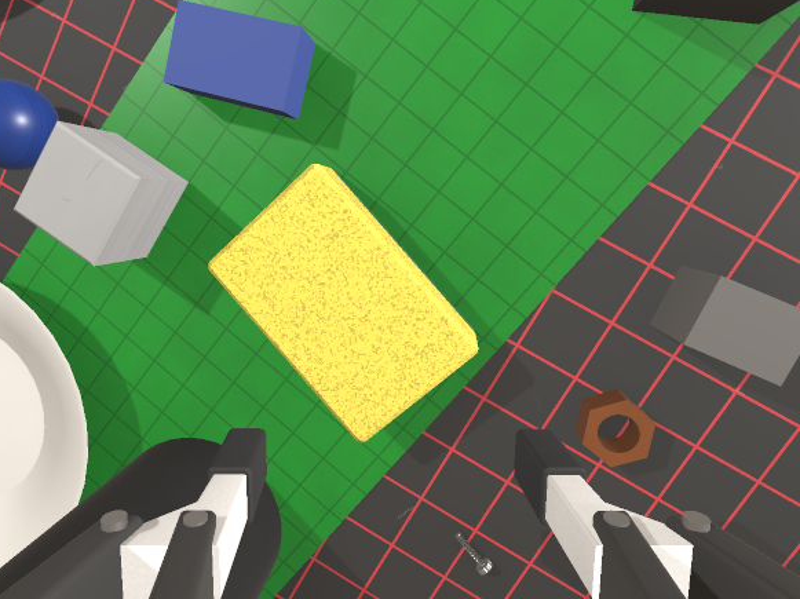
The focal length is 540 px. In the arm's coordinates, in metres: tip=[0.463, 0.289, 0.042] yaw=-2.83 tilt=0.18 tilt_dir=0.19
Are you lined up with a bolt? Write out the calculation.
Bolt: at (481, 562)
Spot straight below the gripper: (410, 371)
Gap right in the picture ~ 0.031 m
Gap up in the picture ~ -0.095 m
Picture right, in the arm's axes = (cos(yaw), sin(yaw)) = (cos(-2.83), sin(-2.83)) = (-0.952, -0.307)
Picture up, in the arm's axes = (-sin(yaw), cos(yaw)) = (0.307, -0.952)
Move = gap right * picture right + gap up * picture up = 0.031 * (-0.952, -0.307) + (-0.095) * (0.307, -0.952) = (-0.059, 0.081) m
Target = tip + move = (0.463, 0.289) + (-0.059, 0.081) = (0.404, 0.370) m
Length of the move = sqrt((-0.059)**2 + 0.081**2) = 0.100 m
Lined up (within 0.02 m)? 0.100 >= 0.02, so no
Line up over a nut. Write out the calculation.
Nut: at (623, 444)
Spot straight below the gripper: (410, 371)
Gap right in the picture ~ 0.088 m
Gap up in the picture ~ -0.034 m
Picture right, in the arm's axes = (cos(yaw), sin(yaw)) = (cos(-2.83), sin(-2.83)) = (-0.952, -0.307)
Picture up, in the arm's axes = (-sin(yaw), cos(yaw)) = (0.307, -0.952)
Move = gap right * picture right + gap up * picture up = 0.088 * (-0.952, -0.307) + (-0.034) * (0.307, -0.952) = (-0.094, 0.005) m
Target = tip + move = (0.463, 0.289) + (-0.094, 0.005) = (0.369, 0.294) m
Length of the move = sqrt((-0.094)**2 + 0.005**2) = 0.094 m
Lined up before the move (within 0.02 m)? 0.094 >= 0.02, so no
